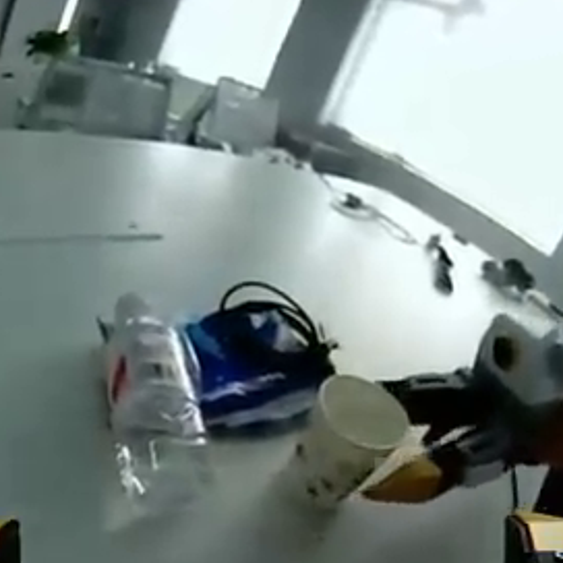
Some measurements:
More than 10 centimeters wide: is that true of the white paper cup?
1: Yes
2: No
2
Could a parallel gripper set to 4 centimeters close around the bottle?
1: Yes
2: No
2
How long is the white paper cup please?
1: 6.5 centimeters
2: 9.4 centimeters
2
Kindly provide the distance between the white paper cup at column 359, row 423 and the bottle at column 160, row 437.
1: 44.3 centimeters
2: 12.7 centimeters
3: 19.3 centimeters
4: 29.2 centimeters
2
